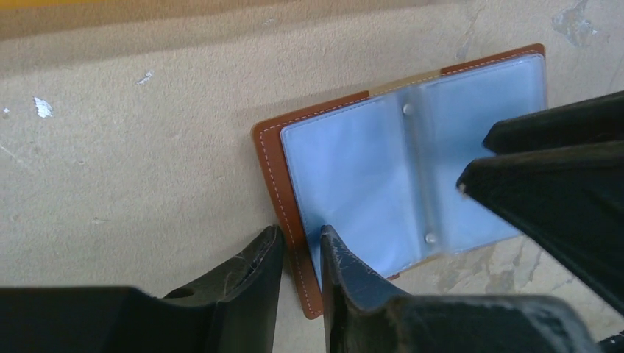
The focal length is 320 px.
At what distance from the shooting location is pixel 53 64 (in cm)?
11.3

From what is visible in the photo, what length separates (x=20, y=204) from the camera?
0.12 m

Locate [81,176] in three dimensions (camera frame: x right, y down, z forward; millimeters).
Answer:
(-93, -1, 123)

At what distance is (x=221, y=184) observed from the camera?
14.0cm

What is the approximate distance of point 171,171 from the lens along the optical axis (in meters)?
0.13

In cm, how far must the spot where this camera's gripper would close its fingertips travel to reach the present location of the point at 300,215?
0.8

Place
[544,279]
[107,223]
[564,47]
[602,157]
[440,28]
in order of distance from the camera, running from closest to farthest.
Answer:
[602,157], [107,223], [440,28], [564,47], [544,279]

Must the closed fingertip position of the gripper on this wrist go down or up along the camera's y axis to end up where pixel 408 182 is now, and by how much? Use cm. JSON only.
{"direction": "up", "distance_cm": 2.3}

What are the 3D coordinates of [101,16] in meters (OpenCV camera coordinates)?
(-0.079, -0.060, 0.115)

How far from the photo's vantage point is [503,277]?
209 millimetres

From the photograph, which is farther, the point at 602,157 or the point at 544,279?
the point at 544,279

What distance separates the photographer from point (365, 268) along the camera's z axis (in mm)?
91

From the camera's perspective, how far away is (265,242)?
116mm

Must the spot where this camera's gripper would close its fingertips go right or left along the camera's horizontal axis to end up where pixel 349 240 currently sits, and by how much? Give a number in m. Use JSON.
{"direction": "right", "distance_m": 0.024}

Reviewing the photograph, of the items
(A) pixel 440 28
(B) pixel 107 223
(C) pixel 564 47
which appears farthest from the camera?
(C) pixel 564 47

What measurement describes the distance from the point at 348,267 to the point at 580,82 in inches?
8.12

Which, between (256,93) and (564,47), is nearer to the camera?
(256,93)

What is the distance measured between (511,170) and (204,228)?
0.401 feet

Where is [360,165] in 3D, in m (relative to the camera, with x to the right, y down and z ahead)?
(0.021, -0.007, 0.153)

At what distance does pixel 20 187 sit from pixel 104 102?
0.04 m

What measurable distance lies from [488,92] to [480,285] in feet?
0.41

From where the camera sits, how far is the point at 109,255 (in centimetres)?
13.2

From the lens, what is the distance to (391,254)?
0.17 m

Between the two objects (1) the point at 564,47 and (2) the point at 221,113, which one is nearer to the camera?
(2) the point at 221,113

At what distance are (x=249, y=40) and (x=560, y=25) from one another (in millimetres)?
180

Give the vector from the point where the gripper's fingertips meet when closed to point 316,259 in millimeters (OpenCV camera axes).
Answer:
(7, 14, 8)

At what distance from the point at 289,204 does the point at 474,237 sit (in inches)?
4.08
